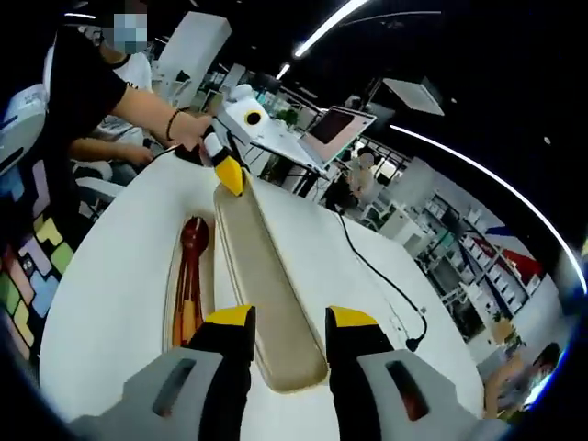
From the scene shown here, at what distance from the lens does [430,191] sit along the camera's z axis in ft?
14.217

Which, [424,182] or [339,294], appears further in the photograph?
[424,182]

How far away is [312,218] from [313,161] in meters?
0.196

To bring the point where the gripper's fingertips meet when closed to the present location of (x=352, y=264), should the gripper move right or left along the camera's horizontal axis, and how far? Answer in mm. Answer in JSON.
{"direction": "right", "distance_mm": 145}

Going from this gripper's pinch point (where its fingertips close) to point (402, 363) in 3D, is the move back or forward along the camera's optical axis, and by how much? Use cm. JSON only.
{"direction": "back", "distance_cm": 8.2}

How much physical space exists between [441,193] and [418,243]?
2.102 metres

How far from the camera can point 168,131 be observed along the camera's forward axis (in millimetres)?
269

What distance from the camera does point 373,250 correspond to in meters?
0.652

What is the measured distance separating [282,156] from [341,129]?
25.9 centimetres

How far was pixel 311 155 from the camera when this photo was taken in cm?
65.9

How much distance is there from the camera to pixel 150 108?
0.238m

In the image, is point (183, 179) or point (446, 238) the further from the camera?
point (446, 238)

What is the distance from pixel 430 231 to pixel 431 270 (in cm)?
93.6

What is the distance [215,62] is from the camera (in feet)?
11.887

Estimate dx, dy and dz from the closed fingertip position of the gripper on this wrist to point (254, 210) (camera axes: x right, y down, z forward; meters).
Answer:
(-0.053, -0.066, 0.080)

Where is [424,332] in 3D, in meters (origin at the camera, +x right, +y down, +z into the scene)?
(0.295, 0.248, 0.301)

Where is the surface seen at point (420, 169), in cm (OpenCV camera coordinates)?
(375.7, -149.3, 464.1)

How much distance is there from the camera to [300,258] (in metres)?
0.378

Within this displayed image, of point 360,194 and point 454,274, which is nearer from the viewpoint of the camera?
point 360,194

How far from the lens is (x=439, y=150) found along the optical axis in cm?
372.0

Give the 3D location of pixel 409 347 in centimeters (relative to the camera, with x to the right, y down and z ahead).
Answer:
(26.0, 28.2, 30.2)

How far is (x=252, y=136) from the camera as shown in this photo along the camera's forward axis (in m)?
0.292

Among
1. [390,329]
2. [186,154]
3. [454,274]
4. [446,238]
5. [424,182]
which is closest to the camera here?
[390,329]

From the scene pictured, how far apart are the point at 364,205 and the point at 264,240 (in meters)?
2.530

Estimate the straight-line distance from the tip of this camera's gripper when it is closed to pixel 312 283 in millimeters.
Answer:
218

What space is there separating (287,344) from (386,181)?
20.264 ft

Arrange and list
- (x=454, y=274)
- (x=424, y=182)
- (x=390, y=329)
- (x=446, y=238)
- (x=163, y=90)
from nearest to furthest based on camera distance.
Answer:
(x=390, y=329)
(x=163, y=90)
(x=446, y=238)
(x=454, y=274)
(x=424, y=182)
